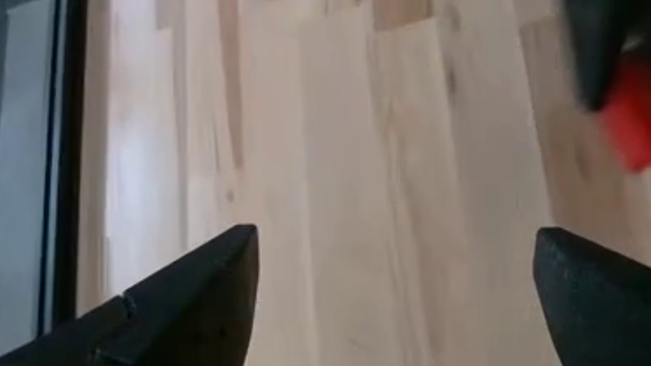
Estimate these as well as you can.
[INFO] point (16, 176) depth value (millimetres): 1757
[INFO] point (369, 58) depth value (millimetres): 339
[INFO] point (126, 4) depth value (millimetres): 436
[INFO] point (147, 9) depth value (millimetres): 425
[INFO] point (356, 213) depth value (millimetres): 324
